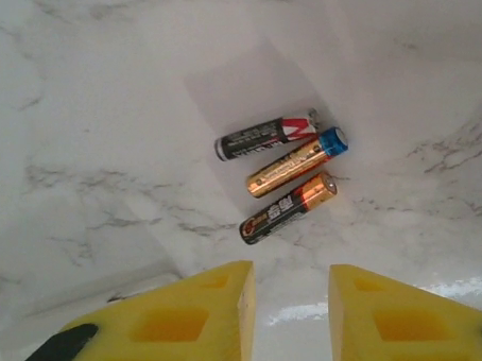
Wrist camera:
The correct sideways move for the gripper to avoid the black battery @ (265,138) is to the right.
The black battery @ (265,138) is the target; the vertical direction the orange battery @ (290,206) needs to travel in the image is up.
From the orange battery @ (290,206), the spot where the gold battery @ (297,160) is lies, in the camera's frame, 0.1 inches to the right, 0.7 inches up and 0.1 inches back.
